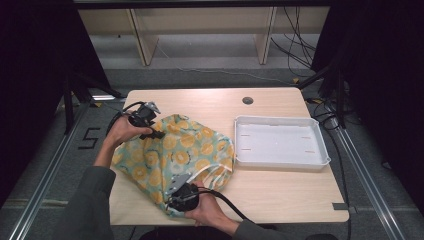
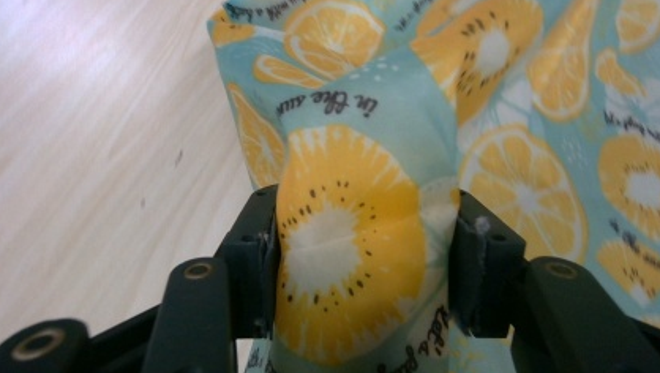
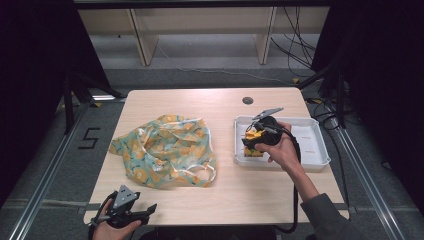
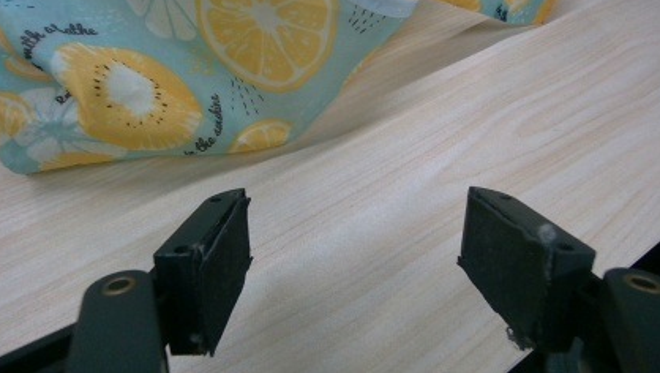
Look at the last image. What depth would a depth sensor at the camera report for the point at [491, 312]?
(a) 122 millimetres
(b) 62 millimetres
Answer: (a)
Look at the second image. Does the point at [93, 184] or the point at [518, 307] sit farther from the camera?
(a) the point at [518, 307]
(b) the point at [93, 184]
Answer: (b)
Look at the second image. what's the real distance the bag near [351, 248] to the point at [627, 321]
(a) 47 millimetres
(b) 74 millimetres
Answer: (a)
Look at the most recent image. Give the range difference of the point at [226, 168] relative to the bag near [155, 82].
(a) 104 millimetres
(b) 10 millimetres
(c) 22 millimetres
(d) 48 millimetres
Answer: (c)
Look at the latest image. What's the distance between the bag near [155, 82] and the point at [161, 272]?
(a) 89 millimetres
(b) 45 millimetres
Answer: (a)
